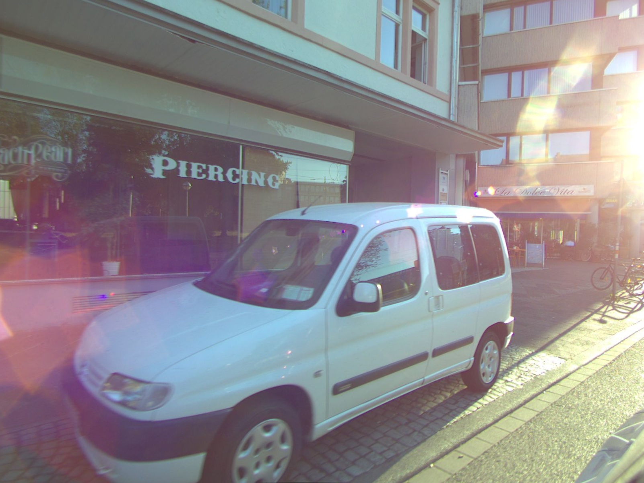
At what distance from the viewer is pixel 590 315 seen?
25.8ft

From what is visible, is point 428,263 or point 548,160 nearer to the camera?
point 428,263

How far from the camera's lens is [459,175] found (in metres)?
12.1

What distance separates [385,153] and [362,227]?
961cm

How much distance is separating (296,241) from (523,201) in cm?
2483

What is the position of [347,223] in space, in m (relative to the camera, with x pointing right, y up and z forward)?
(0.18, 0.13, 2.87)

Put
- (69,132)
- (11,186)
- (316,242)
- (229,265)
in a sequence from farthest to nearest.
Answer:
(11,186), (69,132), (229,265), (316,242)

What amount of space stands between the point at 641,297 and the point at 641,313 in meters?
2.66

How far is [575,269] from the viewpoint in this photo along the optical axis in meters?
16.8

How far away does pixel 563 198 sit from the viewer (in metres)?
23.9

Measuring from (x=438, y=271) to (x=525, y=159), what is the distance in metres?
25.1

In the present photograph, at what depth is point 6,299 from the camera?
4731 millimetres

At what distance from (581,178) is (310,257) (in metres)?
25.7

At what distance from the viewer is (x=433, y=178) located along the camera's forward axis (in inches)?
441

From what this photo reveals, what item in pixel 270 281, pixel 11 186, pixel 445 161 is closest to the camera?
pixel 270 281

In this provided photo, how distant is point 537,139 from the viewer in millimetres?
28564

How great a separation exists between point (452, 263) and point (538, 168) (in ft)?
80.0

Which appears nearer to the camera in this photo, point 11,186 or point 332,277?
point 332,277

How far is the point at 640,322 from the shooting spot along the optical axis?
24.9 ft

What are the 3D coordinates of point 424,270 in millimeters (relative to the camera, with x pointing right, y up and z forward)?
(792, -218, 3147)

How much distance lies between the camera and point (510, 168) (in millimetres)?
24741

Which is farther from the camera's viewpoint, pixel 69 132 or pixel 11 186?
pixel 11 186

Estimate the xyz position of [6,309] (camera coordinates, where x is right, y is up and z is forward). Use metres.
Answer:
(-3.88, -0.80, 4.74)
